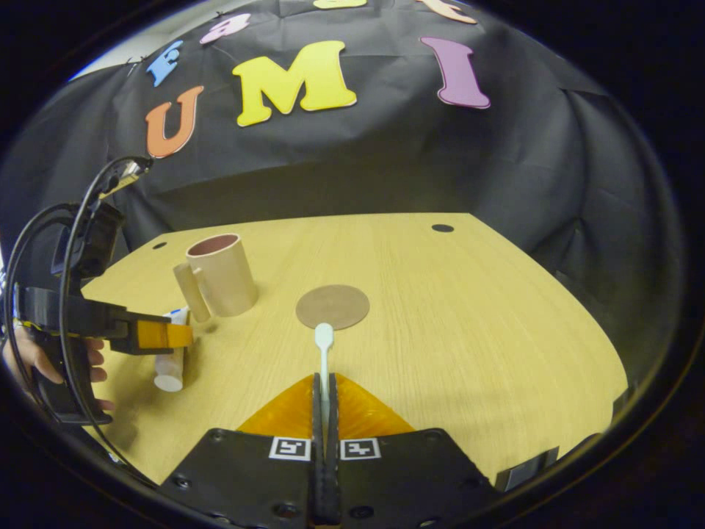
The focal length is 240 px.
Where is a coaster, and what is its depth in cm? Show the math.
Pixel: (333, 306)
Edge pixels: (295, 307), (369, 307)
Apparent span = 369 - 295 = 74 px
Real span ≈ 9.3 cm
Depth = focal length · real span / apparent span = 240 · 9.3 / 74 = 30.2 cm
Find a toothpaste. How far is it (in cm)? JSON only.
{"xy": [171, 364], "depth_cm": 17.5}
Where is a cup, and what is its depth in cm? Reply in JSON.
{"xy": [220, 275], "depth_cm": 26.0}
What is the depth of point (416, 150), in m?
0.543
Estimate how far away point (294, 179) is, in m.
0.650
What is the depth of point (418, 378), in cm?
17.6
